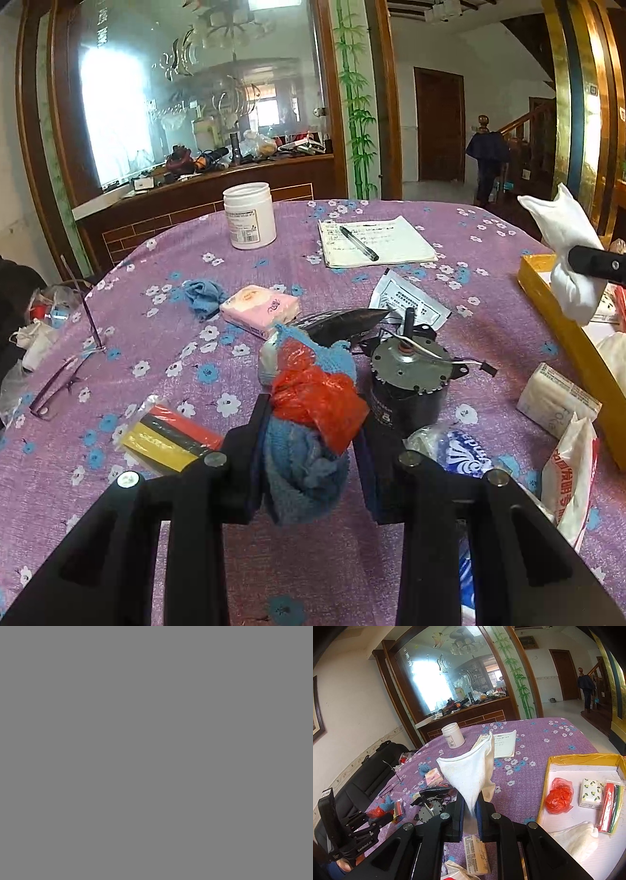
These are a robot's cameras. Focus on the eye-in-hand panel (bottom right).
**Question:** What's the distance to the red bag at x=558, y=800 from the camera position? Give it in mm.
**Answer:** about 151 mm

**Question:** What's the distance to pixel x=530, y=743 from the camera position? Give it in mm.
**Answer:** about 379 mm

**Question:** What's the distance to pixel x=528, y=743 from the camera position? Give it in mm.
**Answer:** about 385 mm

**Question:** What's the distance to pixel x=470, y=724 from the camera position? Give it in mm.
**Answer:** about 1212 mm

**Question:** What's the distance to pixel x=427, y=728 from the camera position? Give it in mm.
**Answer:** about 1458 mm

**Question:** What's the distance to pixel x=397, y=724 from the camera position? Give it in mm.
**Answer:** about 1652 mm

